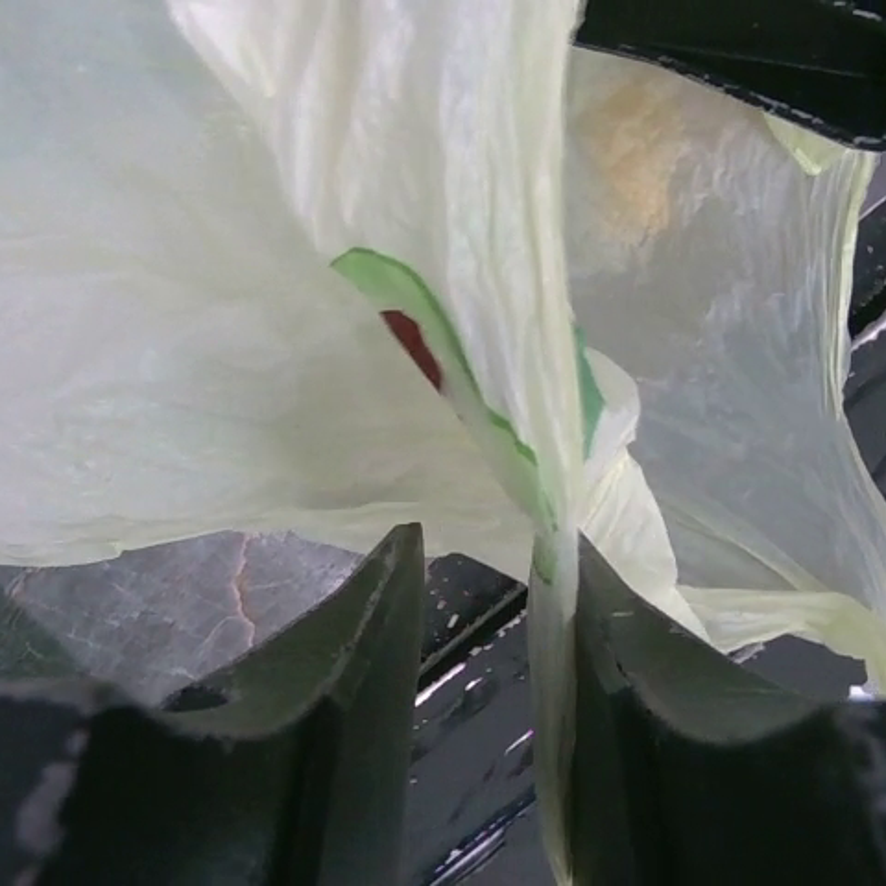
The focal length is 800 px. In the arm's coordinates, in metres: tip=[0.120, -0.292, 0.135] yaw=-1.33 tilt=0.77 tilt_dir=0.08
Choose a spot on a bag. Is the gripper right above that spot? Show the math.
Bag: at (143, 220)
Where the gripper would land: (438, 462)
Gap right in the image ≈ -0.084 m
Gap up in the image ≈ 0.073 m
Image right, in the arm's axes = (cos(yaw), sin(yaw)) = (cos(-1.33), sin(-1.33)) = (0.238, -0.971)
Image up, in the arm's axes = (-sin(yaw), cos(yaw)) = (0.971, 0.238)
Move = gap right × image right + gap up × image up = -0.084 × (0.238, -0.971) + 0.073 × (0.971, 0.238) = (0.051, 0.099) m
Target = tip + move = (0.120, -0.292) + (0.051, 0.099) = (0.171, -0.193) m
Distance to move = √(0.051² + 0.099²) = 0.111 m
Lined up (within 0.02 m)? 0.111 ≥ 0.02, so no
